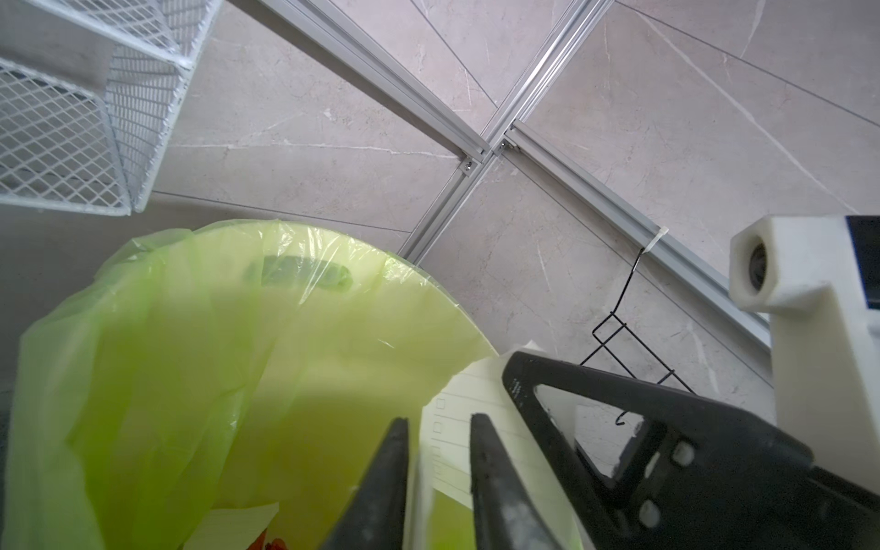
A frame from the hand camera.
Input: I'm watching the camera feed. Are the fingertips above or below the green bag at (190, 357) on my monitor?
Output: below
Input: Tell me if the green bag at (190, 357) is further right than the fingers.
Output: nope
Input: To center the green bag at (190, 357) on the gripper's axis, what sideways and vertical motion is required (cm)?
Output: 13.9 cm left, then 3.4 cm down
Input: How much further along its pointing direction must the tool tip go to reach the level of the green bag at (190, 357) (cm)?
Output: 6.9 cm
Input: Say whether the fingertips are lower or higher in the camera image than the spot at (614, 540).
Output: higher
